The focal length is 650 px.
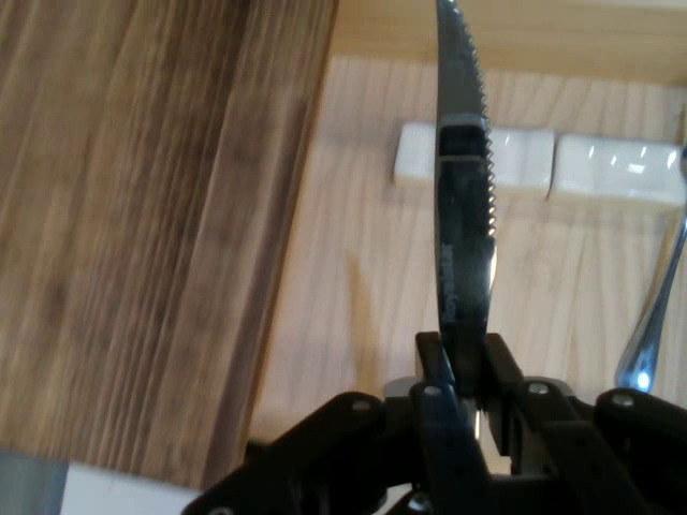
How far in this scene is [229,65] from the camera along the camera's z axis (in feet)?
1.278

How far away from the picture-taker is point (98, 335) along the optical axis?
363 mm

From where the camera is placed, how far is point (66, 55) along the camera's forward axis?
1.345 ft

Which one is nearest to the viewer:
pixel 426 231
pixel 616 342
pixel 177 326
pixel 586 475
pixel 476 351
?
pixel 586 475

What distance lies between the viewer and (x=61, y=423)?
0.355 m

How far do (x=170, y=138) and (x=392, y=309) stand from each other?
0.185 m

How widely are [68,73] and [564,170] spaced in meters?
0.323

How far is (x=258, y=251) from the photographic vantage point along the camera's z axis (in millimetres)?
359

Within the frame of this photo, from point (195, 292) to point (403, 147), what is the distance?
7.25 inches

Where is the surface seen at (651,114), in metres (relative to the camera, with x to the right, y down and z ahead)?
(0.211, -0.098, 0.451)

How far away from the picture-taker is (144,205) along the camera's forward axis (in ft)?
1.240

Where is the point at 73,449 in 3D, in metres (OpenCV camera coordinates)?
(-0.145, 0.103, 0.350)

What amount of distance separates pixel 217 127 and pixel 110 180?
7.1cm

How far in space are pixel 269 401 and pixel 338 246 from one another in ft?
0.392

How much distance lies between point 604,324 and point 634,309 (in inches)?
0.83

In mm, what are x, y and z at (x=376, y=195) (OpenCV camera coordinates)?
(23, -44, 471)

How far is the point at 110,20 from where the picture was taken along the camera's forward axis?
0.411 m

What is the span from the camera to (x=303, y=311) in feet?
1.510

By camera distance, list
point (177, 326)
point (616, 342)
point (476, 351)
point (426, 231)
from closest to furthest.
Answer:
point (476, 351)
point (177, 326)
point (616, 342)
point (426, 231)

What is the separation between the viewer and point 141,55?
0.402 metres

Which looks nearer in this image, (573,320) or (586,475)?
(586,475)

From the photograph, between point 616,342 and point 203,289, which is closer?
point 203,289

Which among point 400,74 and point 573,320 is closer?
point 573,320
